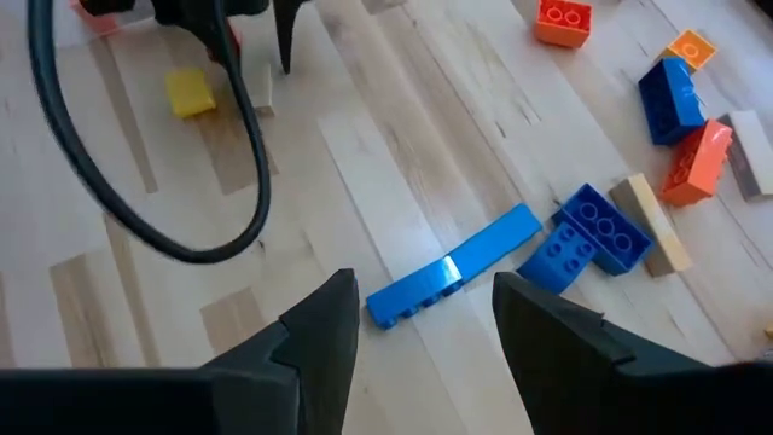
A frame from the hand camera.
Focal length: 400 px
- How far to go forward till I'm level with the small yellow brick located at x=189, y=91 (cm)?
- 22.8 centimeters
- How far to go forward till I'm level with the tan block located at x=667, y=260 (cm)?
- 15.6 centimeters
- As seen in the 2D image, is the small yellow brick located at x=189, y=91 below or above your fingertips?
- Above
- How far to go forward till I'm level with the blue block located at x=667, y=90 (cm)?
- 24.0 centimeters
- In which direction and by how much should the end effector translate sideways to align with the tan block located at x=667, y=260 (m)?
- Right 0.187 meters
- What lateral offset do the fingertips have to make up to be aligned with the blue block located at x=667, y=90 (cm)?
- Right 21.4 centimeters
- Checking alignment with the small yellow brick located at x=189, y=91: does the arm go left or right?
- Left
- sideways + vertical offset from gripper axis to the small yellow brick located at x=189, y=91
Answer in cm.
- Left 17.2 centimeters, then up 4.2 centimeters
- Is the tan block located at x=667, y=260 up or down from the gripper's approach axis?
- Down
